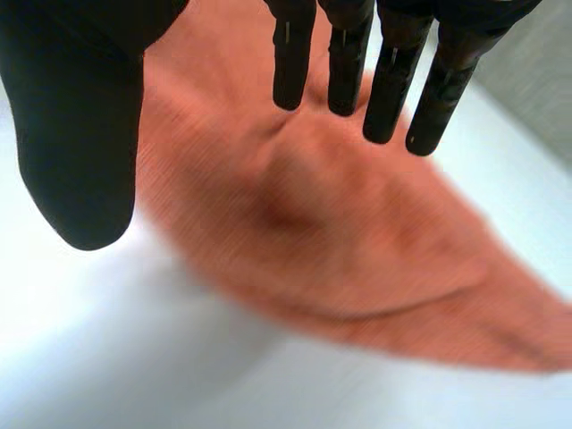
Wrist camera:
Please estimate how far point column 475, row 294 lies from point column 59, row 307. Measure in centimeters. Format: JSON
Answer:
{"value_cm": 27}
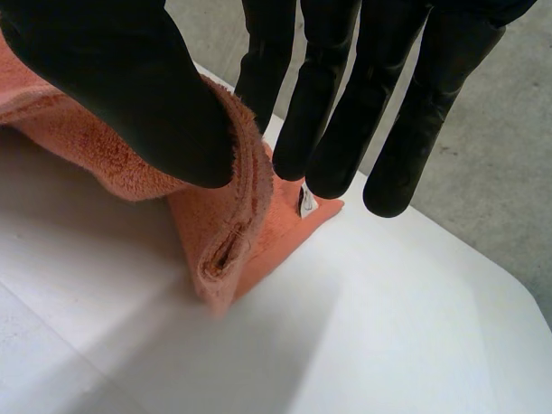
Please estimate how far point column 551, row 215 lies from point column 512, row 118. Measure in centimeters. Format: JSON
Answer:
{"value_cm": 16}
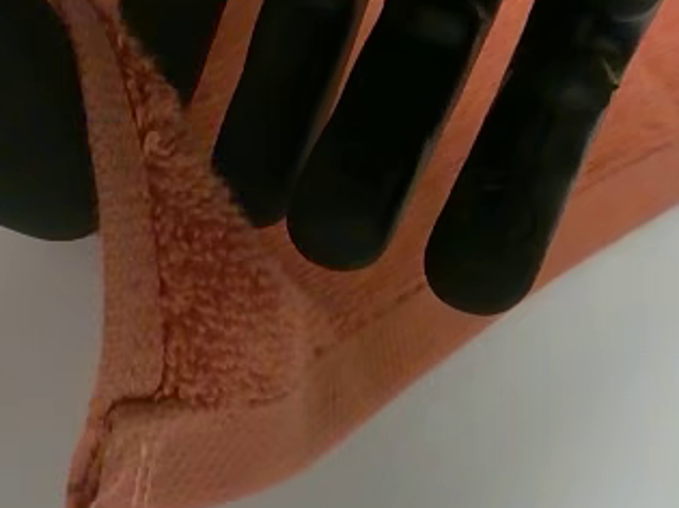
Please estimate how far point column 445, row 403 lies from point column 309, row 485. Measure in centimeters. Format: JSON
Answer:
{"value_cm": 4}
